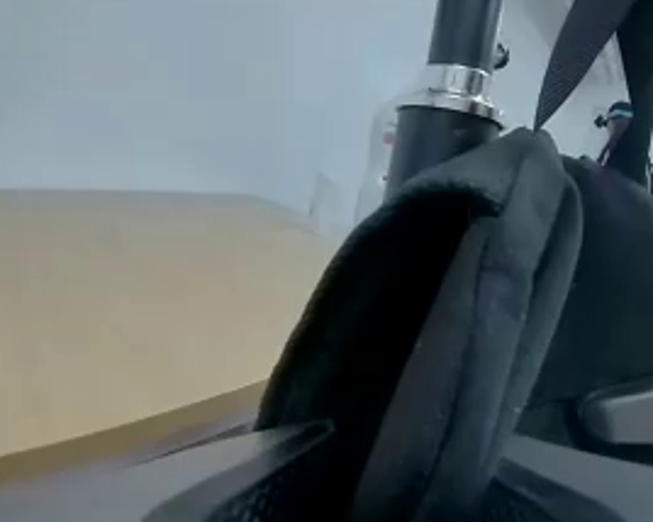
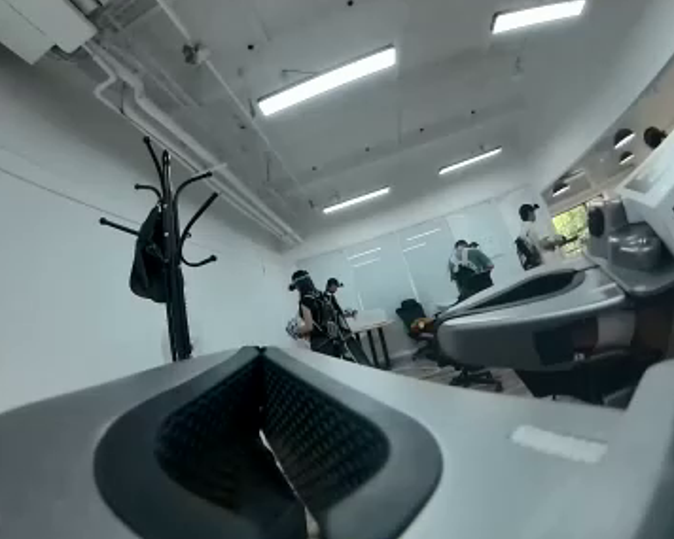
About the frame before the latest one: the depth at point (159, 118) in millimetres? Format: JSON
{"value_mm": 1056}
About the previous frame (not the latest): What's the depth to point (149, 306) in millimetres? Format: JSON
{"value_mm": 417}
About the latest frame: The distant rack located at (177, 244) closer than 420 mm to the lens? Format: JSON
{"value": false}
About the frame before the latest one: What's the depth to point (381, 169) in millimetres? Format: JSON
{"value_mm": 1652}
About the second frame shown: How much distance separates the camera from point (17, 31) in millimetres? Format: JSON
{"value_mm": 528}
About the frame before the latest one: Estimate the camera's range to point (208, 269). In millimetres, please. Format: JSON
{"value_mm": 562}
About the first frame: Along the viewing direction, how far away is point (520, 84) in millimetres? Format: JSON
{"value_mm": 2522}
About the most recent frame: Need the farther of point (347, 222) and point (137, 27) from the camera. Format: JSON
{"value": "point (347, 222)"}
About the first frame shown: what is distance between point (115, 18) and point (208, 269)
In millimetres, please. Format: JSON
{"value_mm": 864}
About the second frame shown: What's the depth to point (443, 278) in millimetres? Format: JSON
{"value_mm": 5222}
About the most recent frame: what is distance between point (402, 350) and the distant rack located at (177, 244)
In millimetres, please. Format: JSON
{"value_mm": 4813}
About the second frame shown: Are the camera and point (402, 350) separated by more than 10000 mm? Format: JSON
{"value": false}
